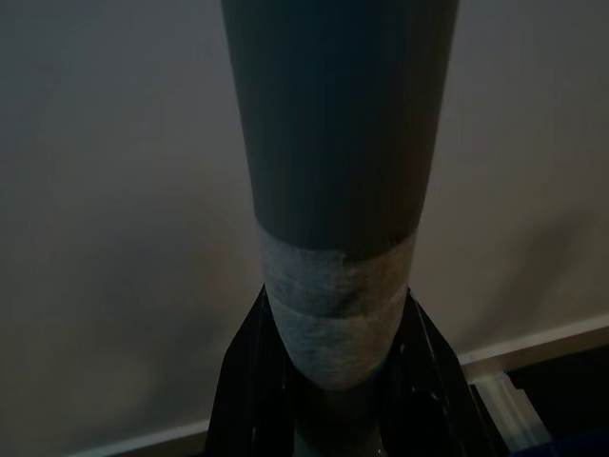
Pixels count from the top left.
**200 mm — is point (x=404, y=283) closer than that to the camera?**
yes

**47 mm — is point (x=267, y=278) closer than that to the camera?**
no

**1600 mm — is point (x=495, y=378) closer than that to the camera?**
yes

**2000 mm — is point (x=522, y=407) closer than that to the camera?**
yes

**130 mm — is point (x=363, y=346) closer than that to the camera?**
yes

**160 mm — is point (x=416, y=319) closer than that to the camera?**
yes

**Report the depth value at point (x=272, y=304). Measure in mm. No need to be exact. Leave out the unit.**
64

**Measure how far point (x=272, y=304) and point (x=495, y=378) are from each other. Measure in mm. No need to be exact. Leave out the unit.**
809

